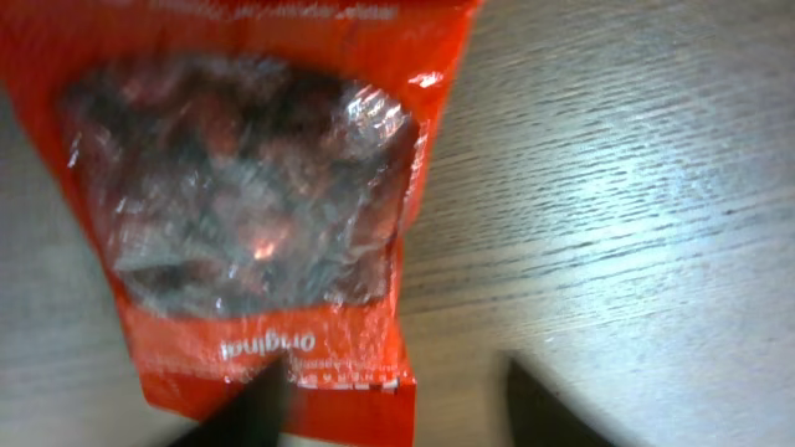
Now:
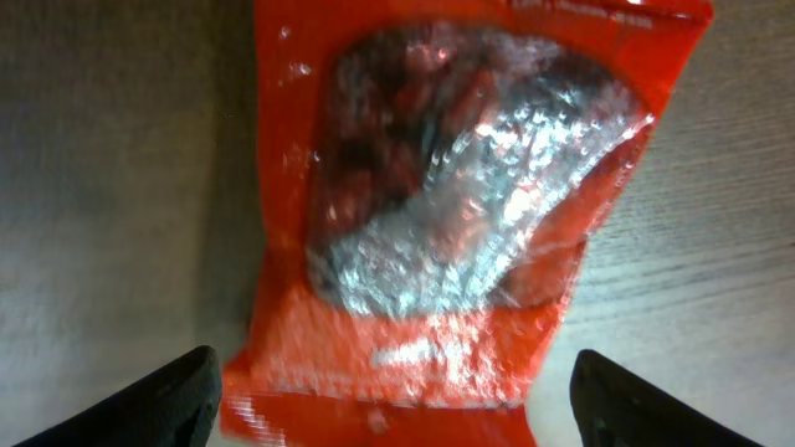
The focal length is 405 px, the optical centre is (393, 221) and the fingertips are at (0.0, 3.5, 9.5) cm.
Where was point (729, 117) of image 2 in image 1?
[600, 80]
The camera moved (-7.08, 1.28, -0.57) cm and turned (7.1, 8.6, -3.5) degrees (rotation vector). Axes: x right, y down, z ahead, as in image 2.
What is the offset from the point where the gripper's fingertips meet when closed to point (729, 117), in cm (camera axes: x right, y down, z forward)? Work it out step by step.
Same point in image 1: (600, 80)
Lens distortion: small
Corrected for the turn = (600, 80) rotated by (-7.1, -8.6, 3.5) degrees = (529, 151)
Shift in x = 529 − 729 = -200 px
Pixels from centre = 529 − 393 = 136 px
Depth = (focal length × move right − pixels from centre × move ahead) ÷ shift = (405 × (-7.08) − 136 × (-0.57)) ÷ (-200) = (-2867.4 − (-77.52)) ÷ (-200) = -2789.88 ÷ (-200) = 13.9 cm
Right of the camera ≈ 11.7 cm
Down from the camera ≈ -3.6 cm
From the fingertips = (right, down, depth) − fingertips = (11.7, -3.6, 13.9) − (0.0, 3.5, 9.5) = (11.7, -7.1, 4.4) cm
Would closing now pinch that exact spot? no
